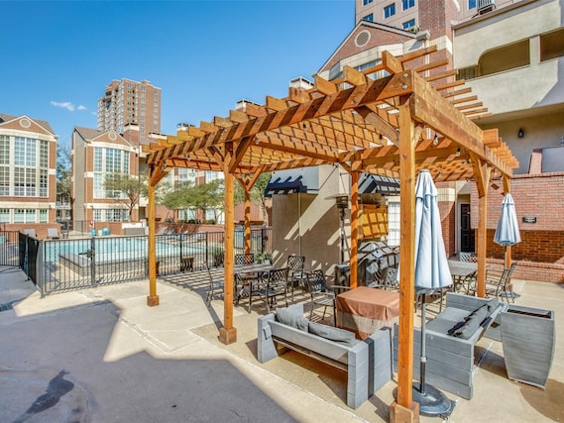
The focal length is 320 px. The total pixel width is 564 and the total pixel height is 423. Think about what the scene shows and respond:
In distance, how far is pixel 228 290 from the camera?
4949 mm

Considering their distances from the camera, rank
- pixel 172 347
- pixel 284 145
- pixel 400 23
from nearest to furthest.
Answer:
1. pixel 172 347
2. pixel 284 145
3. pixel 400 23

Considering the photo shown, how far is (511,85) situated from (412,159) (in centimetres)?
1415

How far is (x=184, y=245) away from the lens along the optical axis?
12570 millimetres

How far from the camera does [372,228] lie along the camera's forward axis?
30.4 ft

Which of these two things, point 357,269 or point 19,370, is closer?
point 19,370

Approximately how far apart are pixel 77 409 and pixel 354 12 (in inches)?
1720

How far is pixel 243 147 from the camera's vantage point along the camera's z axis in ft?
15.9

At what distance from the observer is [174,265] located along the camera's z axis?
1111 cm

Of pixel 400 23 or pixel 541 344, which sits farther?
pixel 400 23

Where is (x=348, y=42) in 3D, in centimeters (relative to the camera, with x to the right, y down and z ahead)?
(380, -976, 1864)

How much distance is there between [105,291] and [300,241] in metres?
5.35

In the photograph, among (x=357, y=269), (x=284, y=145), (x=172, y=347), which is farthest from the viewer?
(x=357, y=269)

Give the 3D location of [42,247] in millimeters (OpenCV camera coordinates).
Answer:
(-5680, 846, 7390)

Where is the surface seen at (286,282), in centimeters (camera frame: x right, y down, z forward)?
(10, 158, 710)

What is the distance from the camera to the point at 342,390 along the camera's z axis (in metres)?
3.64

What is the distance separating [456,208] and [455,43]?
309 inches

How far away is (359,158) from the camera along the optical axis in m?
7.00

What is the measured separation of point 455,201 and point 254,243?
8.98m

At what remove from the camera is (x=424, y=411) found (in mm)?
3237

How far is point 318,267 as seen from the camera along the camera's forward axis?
29.3ft

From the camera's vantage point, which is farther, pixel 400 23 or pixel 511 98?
pixel 400 23

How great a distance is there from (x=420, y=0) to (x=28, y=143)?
1368 inches
